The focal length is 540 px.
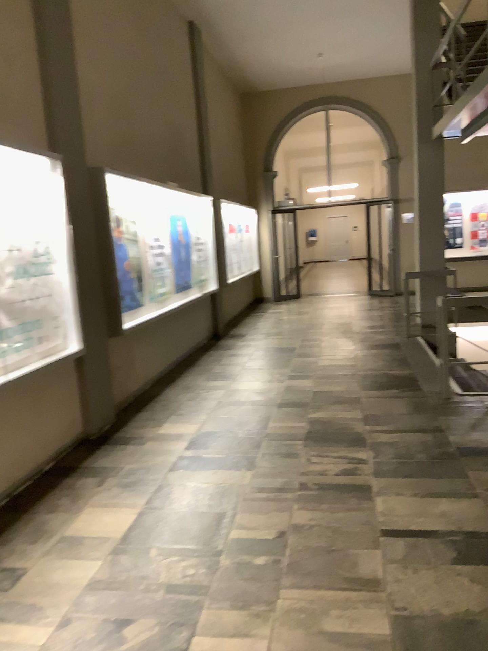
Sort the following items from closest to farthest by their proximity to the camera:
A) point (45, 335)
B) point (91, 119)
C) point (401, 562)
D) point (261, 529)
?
point (401, 562) < point (261, 529) < point (45, 335) < point (91, 119)

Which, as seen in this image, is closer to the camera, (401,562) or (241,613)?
(241,613)

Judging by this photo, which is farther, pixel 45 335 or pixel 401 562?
pixel 45 335

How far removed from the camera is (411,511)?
9.62 ft

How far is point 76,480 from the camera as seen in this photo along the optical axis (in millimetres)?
3684

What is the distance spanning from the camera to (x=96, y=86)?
4.57 m

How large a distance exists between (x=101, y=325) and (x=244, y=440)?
1.51 metres

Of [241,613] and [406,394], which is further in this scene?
[406,394]

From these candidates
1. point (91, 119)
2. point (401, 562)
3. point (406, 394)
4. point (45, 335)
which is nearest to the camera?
point (401, 562)

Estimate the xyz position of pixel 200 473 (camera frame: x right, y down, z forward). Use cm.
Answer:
(-28, 103, 363)

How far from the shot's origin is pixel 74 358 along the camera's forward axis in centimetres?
425

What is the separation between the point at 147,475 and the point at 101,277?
1.74m

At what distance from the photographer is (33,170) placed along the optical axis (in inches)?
146

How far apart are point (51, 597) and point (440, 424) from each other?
2913mm

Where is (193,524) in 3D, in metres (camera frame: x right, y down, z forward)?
(-0.27, 1.12, 2.97)

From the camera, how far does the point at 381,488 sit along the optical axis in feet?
10.5

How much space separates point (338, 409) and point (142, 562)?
244 cm

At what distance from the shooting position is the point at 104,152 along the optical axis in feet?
15.3

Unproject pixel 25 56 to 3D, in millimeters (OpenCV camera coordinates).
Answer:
(-1565, -1887, 3910)

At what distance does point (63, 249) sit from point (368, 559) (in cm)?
299

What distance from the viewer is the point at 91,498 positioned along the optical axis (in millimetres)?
3383

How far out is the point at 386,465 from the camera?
3.52 meters

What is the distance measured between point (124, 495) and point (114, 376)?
1500 mm
